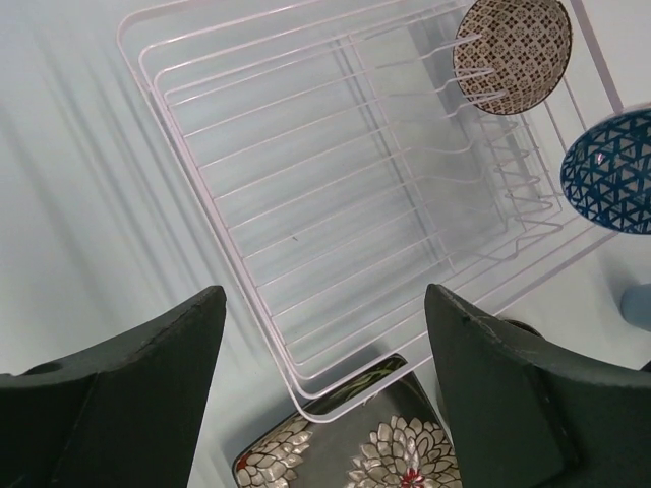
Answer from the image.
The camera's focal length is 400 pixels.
Input: Gripper fingertips to the beige patterned bowl @ [525, 41], straight line: more than 7 in? Return JSON.
Output: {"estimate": true}
Input: Considering only the image's vertical axis, to reach the blue bowl @ [606, 165], which way does the beige patterned bowl @ [525, 41] need to move? Return JSON.
Output: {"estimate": "down"}
Input: Is it left or right that the blue bowl @ [606, 165] needs to move in order to be horizontally centred in the image? Return JSON.
Output: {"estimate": "left"}
